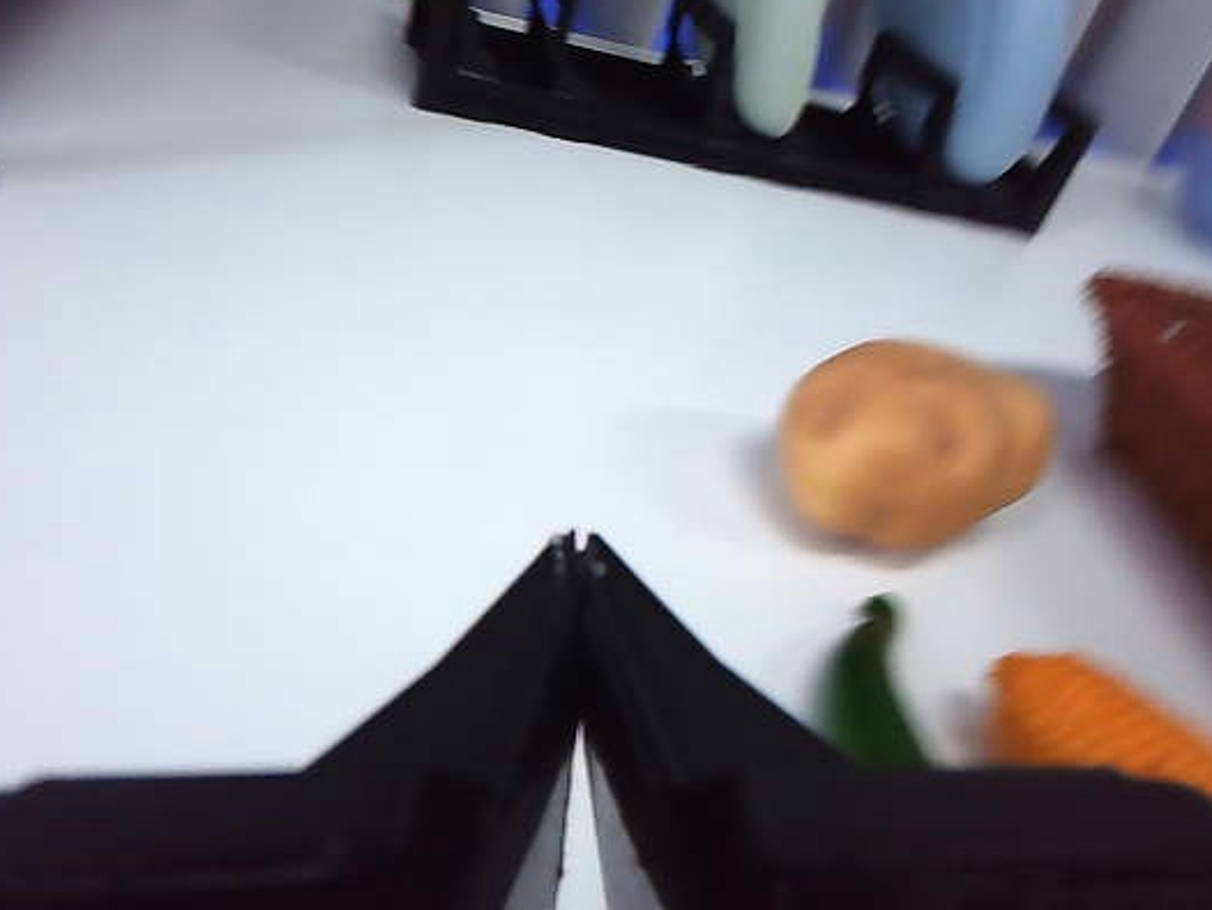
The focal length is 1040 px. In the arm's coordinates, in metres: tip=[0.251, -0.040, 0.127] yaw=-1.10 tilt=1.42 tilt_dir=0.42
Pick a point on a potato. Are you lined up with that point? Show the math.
Potato: at (911, 443)
Where the gripper would land, going straight down: below the picture
Gap right in the picture ≈ 0.116 m
Gap up in the picture ≈ 0.147 m
Picture right, in the arm's axes = (cos(yaw), sin(yaw)) = (cos(-1.10), sin(-1.10)) = (0.454, -0.891)
Picture up, in the arm's axes = (-sin(yaw), cos(yaw)) = (0.891, 0.454)
Move = gap right · picture right + gap up · picture up = 0.116 · (0.454, -0.891) + 0.147 · (0.891, 0.454) = (0.184, -0.037) m
Goal = tip + move = (0.251, -0.040) + (0.184, -0.037) = (0.435, -0.077) m
Length of the move = √(0.184² + (-0.037)²) = 0.188 m
Lined up (within 0.02 m)? 0.188 ≥ 0.02, so no
